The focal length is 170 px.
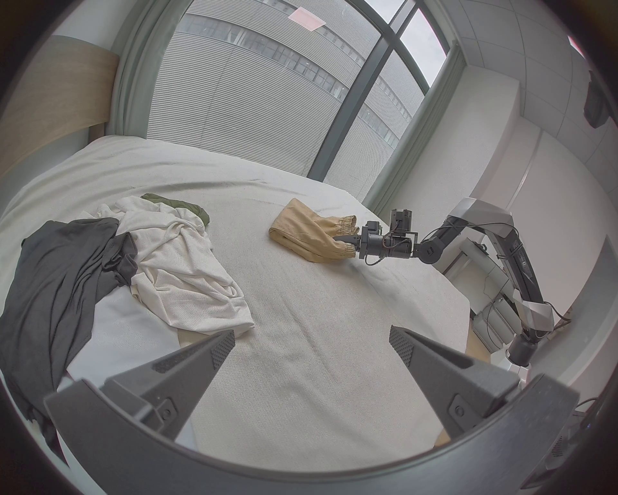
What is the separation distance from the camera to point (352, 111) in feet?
3.62

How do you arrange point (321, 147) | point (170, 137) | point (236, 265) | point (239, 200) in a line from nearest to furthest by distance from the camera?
point (236, 265) < point (239, 200) < point (170, 137) < point (321, 147)

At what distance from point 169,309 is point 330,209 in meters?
0.76

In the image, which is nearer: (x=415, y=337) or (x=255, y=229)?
(x=415, y=337)

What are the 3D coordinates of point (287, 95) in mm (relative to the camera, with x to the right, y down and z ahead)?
(-152, -1108, 946)

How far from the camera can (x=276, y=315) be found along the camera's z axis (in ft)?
0.84

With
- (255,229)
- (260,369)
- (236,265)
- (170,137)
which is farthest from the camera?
(170,137)

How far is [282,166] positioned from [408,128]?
56.50 inches

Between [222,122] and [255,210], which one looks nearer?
[255,210]

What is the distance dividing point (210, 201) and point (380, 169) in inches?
73.19

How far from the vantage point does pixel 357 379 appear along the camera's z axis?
0.702 feet

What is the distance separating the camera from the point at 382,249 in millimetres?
410

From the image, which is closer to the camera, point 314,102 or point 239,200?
point 239,200

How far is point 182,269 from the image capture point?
18.5 centimetres

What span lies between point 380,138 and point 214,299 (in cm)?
191.7

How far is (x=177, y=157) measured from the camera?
54.5cm

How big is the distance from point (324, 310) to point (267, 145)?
127.8cm

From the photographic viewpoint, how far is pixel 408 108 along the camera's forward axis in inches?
50.65

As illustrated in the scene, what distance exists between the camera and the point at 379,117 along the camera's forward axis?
1.26 metres

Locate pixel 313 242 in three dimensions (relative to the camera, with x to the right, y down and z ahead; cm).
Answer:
(1.1, -1.3, 41.0)

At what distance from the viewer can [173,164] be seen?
481 millimetres

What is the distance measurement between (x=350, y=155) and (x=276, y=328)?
1.63m

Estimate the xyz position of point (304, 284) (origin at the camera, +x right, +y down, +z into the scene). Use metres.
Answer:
(-0.008, 0.075, 0.338)
